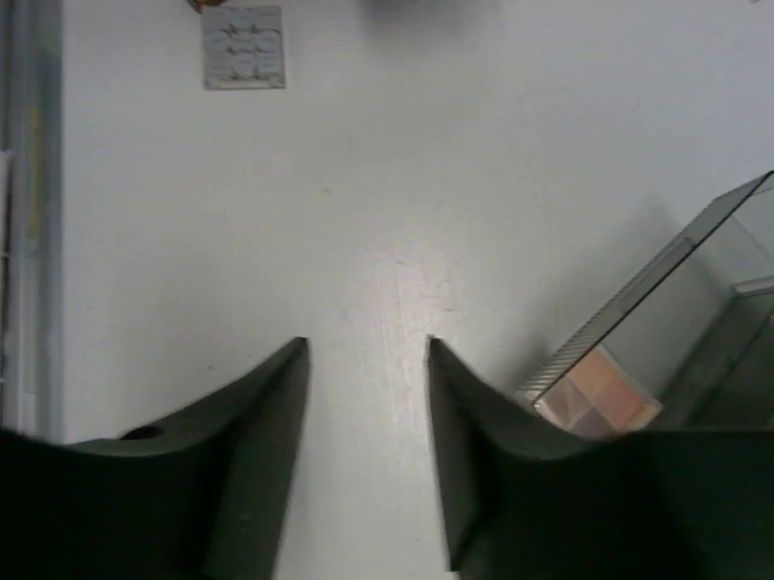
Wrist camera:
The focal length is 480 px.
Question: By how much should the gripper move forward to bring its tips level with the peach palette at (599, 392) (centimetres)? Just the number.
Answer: 7.1

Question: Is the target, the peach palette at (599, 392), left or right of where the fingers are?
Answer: right

